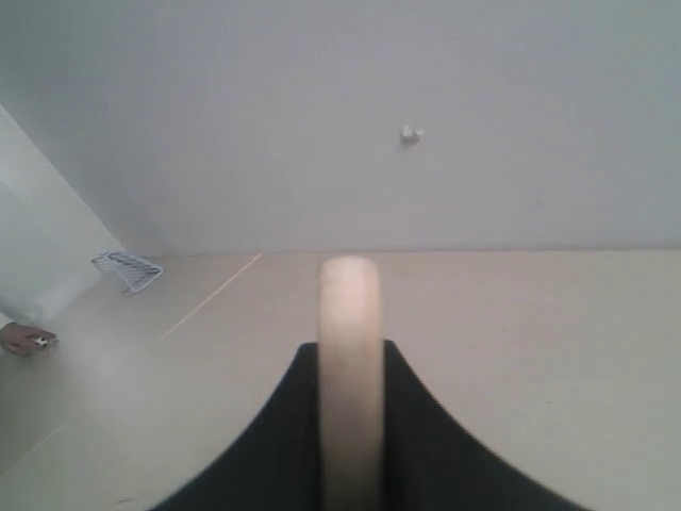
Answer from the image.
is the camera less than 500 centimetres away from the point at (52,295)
yep
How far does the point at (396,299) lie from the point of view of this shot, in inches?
Looks like 19.3 inches.
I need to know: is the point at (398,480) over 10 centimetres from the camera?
nope
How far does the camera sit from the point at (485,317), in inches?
I'd say 15.3 inches.
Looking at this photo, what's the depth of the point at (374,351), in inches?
Somewhere near 3.5 inches.
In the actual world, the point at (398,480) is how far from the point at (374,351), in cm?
That's roughly 2.0 centimetres.
